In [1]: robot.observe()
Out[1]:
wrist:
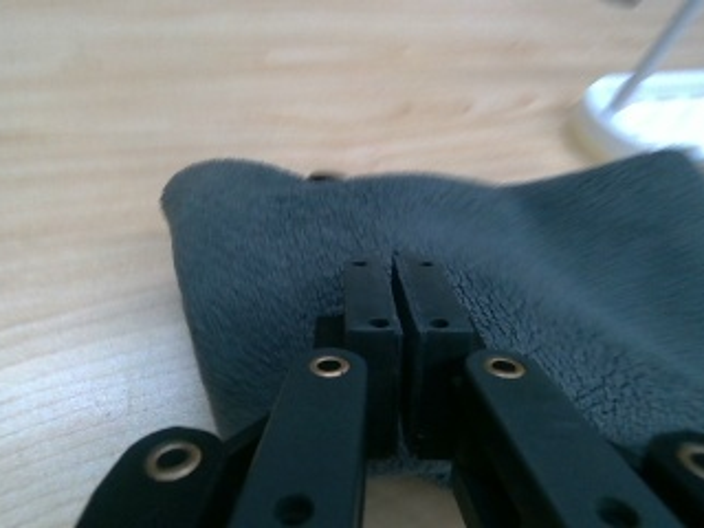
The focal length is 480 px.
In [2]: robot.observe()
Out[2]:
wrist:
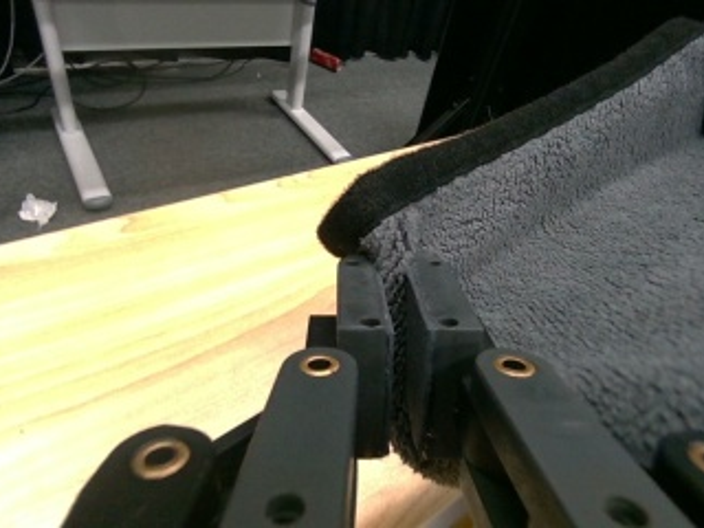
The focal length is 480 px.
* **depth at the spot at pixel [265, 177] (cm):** 143.5
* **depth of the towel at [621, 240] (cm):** 14.1
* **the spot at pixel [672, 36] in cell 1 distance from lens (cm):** 23.1
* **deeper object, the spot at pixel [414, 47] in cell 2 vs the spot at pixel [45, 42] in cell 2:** spot at pixel [414, 47] in cell 2
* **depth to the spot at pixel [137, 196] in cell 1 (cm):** 19.9
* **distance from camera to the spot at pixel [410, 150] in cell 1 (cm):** 24.7
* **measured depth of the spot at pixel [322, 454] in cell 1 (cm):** 5.4
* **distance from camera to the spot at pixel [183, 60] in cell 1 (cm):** 25.9
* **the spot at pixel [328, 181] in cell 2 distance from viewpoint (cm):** 39.3
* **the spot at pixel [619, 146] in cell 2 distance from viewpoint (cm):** 17.0
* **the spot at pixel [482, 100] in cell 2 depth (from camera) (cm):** 128.7
